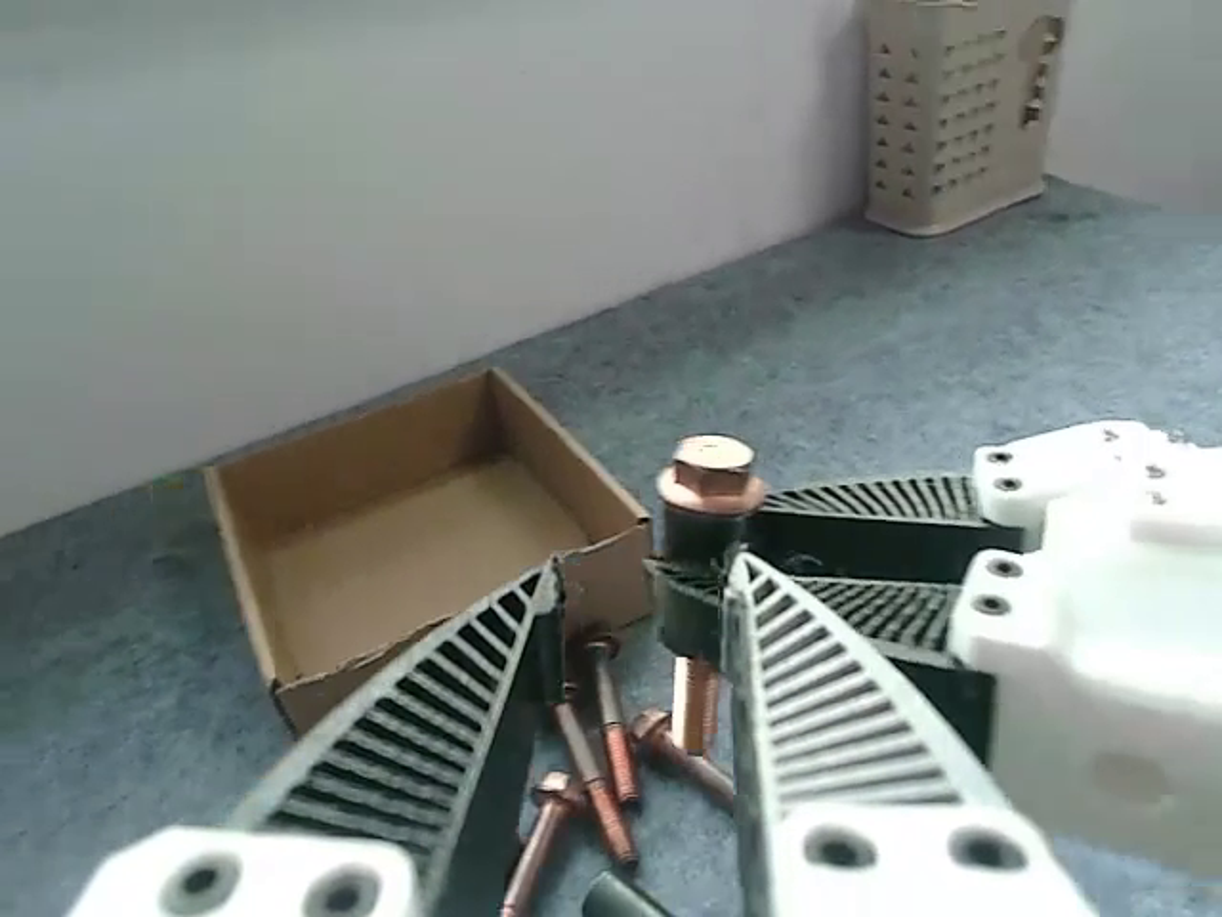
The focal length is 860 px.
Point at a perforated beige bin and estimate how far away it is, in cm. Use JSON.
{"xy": [955, 106], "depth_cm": 59.1}
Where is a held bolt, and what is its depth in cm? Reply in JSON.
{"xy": [707, 490], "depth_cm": 16.2}
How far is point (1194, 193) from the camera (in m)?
0.910
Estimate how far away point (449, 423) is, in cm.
44.7
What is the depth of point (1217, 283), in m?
0.545
